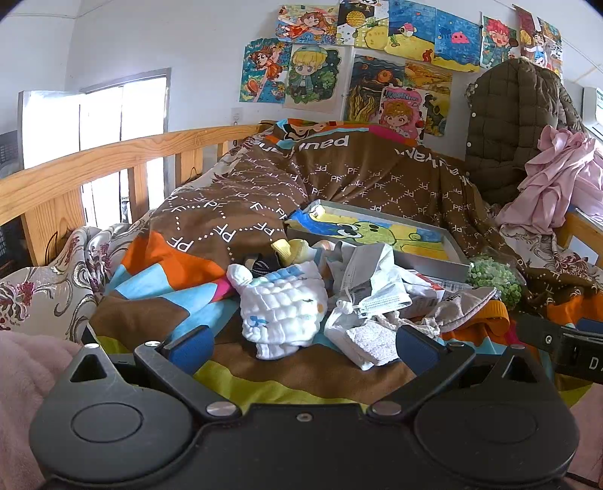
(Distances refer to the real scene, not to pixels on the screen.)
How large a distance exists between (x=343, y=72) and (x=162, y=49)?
1.126m

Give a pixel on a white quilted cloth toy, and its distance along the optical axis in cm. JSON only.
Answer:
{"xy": [283, 305], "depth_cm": 31.0}

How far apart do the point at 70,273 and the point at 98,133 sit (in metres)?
2.033

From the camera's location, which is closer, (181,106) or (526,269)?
(526,269)

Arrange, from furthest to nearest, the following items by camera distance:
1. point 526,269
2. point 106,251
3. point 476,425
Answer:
point 526,269, point 106,251, point 476,425

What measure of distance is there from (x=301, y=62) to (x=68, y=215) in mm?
1322

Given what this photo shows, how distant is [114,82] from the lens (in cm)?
132.1

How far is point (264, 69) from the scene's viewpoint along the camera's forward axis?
4.017 ft

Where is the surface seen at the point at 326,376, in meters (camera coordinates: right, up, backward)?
(0.021, -0.116, -0.263)

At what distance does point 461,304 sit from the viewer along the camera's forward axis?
341mm

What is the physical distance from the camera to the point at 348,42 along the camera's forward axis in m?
1.093

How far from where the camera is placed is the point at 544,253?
20.78 inches

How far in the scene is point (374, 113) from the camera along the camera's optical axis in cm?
124.9

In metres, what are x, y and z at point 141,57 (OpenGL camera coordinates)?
(-1.053, 1.302, -1.232)

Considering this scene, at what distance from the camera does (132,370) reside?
0.078 metres

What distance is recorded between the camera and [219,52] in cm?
119.9

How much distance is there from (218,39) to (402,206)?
53.97 inches

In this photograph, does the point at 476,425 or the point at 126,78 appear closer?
the point at 476,425
